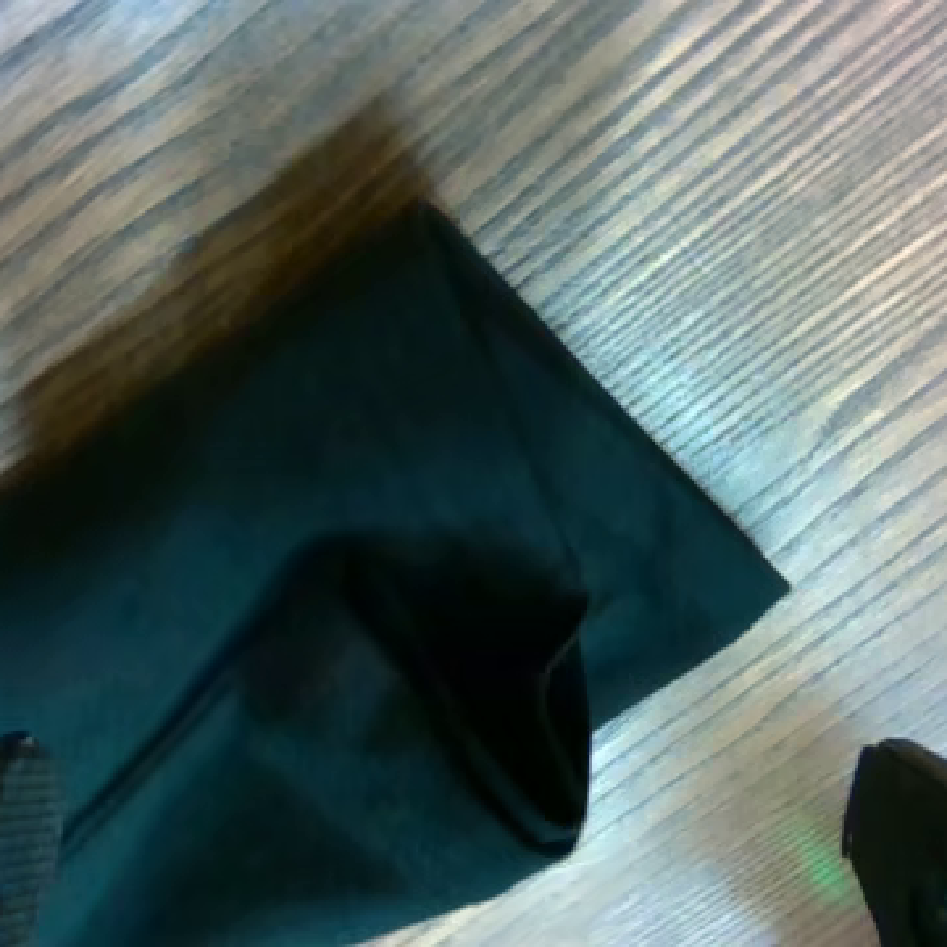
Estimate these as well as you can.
From where this photo was taken, how far away is the black cloth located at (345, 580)? Measure in centimeters. -> About 16.7 cm.
To get my fingers lined up with the black cloth, which way and how far do I move sideways? Measure in centimeters. -> Something like 2.1 cm left.
